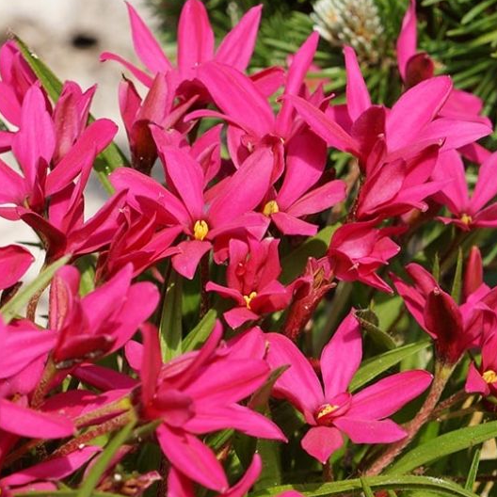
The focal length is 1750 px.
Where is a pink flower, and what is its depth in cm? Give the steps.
Position in the image: (335, 392)
Edges: (270, 358), (405, 432)
Size in pixels = sqrt((405 - 270)^2 + (432 - 358)^2) = 154 px
Physical size ≈ 3.1 cm
Distance = focal length * physical size / size in pixels = 1750 * 3.1 / 154 = 35.2 cm
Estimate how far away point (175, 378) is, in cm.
31.9
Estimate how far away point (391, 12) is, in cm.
48.6
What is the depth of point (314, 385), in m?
0.354
